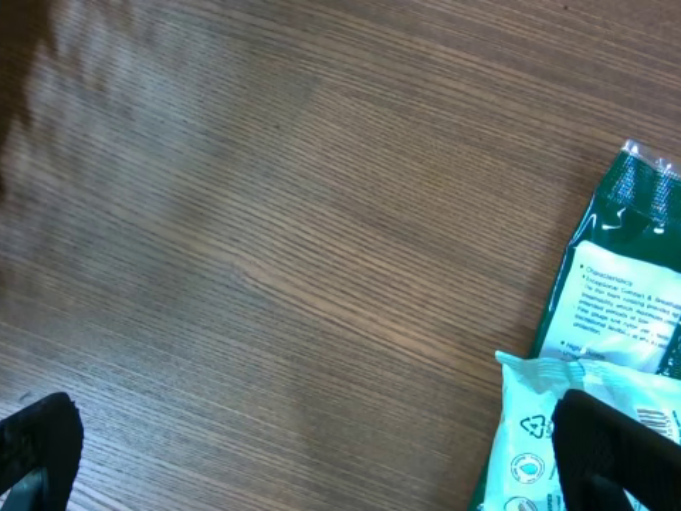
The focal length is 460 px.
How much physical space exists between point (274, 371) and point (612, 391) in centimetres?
14.4

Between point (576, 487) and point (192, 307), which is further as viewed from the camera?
point (192, 307)

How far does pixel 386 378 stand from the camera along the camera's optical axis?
0.217m

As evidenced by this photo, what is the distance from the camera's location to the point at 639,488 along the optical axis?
0.237ft

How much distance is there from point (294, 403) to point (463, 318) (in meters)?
0.089

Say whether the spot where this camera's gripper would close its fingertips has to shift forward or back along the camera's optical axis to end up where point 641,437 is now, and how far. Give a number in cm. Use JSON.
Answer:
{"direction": "back", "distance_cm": 1.9}

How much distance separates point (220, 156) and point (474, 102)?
121 millimetres

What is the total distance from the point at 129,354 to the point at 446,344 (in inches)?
5.91

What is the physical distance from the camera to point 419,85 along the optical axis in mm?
215

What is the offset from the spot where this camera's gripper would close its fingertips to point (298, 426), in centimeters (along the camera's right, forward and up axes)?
(-1.5, 12.2, -4.7)

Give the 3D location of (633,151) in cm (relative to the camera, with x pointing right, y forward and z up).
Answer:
(13.4, 21.6, 4.8)

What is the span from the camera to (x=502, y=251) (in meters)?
0.216

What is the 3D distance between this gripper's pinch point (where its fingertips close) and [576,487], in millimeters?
51

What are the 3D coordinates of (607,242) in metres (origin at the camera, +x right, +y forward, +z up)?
(0.119, 0.209, 0.006)

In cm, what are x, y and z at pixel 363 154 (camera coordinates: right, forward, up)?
(1.1, 21.5, 4.7)

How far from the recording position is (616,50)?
21.6 cm

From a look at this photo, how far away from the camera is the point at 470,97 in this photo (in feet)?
0.707

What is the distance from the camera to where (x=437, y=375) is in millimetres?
217

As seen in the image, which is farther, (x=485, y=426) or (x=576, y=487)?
(x=485, y=426)

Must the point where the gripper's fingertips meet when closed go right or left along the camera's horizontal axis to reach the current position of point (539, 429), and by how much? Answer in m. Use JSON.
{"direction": "right", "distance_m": 0.084}

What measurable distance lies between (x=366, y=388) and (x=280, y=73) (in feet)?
0.502

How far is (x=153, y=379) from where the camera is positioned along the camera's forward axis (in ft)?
0.708

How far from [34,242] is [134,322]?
2.45 inches

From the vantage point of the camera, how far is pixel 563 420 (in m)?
0.092
